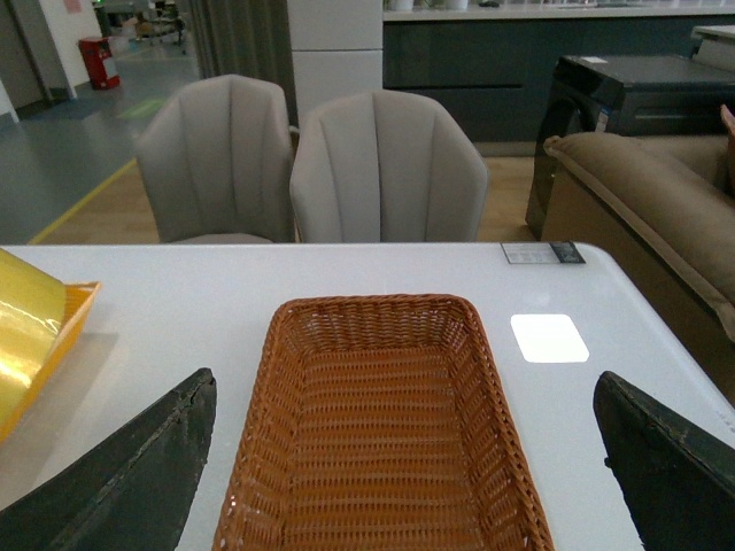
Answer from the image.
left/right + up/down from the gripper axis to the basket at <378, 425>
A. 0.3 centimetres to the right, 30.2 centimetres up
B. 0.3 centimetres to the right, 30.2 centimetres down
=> B
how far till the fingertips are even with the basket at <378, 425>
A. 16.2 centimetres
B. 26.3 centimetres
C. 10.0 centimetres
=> B
